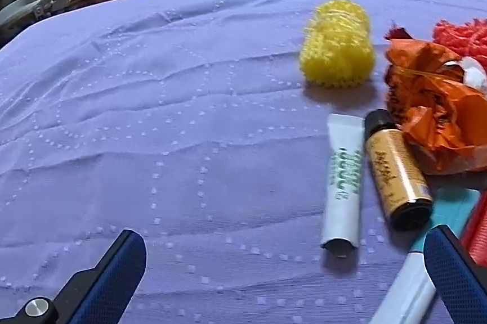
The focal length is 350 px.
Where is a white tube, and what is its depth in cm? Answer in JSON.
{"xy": [342, 179], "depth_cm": 17.1}
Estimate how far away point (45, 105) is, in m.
0.256
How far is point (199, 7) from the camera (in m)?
0.370
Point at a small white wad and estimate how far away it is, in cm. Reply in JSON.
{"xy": [476, 75], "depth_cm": 18.1}
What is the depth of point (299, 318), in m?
0.134
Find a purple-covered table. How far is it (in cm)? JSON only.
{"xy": [121, 120], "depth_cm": 23.2}
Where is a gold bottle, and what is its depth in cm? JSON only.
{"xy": [394, 176], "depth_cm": 16.3}
